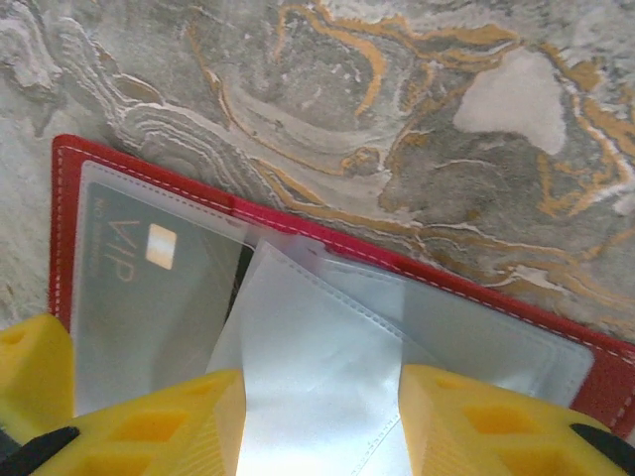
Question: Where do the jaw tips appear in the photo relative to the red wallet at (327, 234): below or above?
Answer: below

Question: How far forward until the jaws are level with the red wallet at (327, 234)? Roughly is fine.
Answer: 2 centimeters

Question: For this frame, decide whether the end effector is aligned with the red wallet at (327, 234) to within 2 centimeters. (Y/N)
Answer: N

